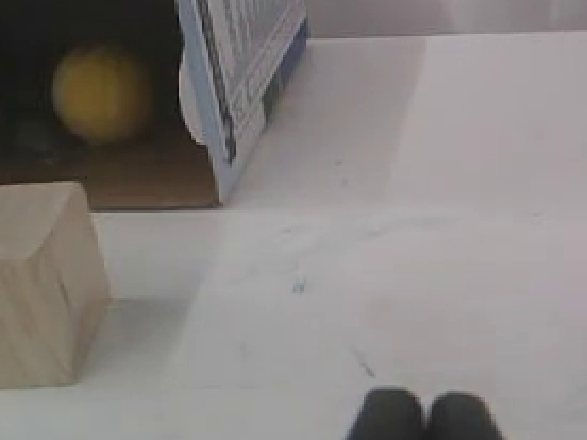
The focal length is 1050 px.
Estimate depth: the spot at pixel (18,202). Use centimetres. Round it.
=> About 48 centimetres.
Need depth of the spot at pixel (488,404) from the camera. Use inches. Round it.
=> It's about 16 inches away.
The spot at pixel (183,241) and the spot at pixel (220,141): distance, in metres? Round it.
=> approx 0.06 metres
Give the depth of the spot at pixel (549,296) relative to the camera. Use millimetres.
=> It's roughly 466 millimetres from the lens.
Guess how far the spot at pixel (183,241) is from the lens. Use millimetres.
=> Around 559 millimetres.
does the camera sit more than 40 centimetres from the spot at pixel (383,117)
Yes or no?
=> yes
